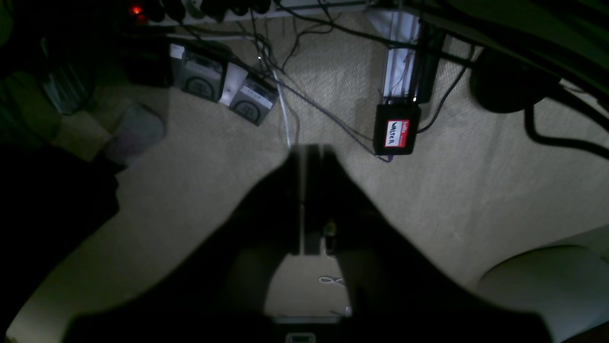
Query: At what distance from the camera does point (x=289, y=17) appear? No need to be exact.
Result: Roughly 57 cm from the viewpoint.
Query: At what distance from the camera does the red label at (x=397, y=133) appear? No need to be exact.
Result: Roughly 64 cm from the viewpoint.
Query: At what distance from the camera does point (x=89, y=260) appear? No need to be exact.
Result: Roughly 105 cm from the viewpoint.
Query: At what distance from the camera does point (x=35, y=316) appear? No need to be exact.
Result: Roughly 130 cm from the viewpoint.
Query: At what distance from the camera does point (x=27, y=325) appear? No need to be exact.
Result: Roughly 134 cm from the viewpoint.
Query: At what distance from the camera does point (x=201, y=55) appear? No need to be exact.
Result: Roughly 60 cm from the viewpoint.
